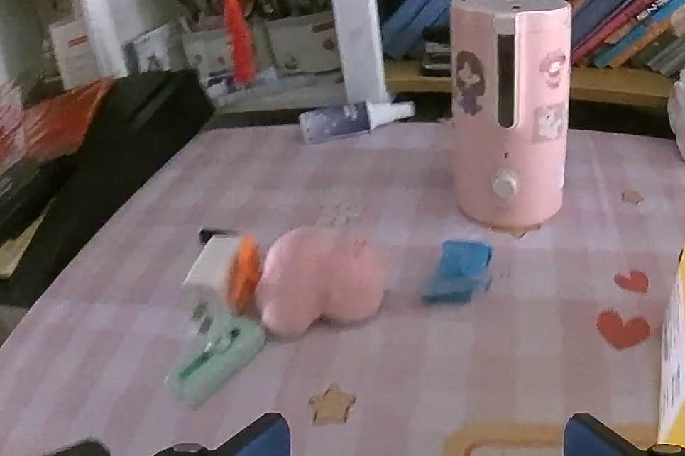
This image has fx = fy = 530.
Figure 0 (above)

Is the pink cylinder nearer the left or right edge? right
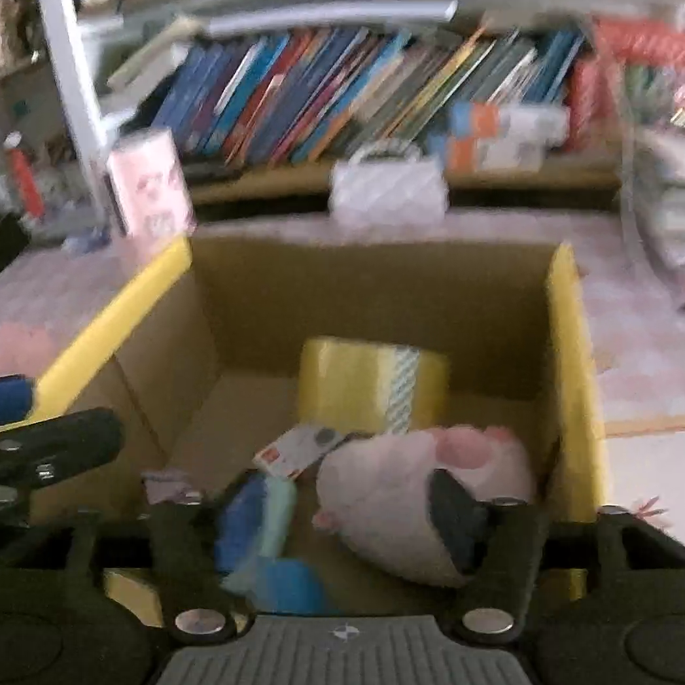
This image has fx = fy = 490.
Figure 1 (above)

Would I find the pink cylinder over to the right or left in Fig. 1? left
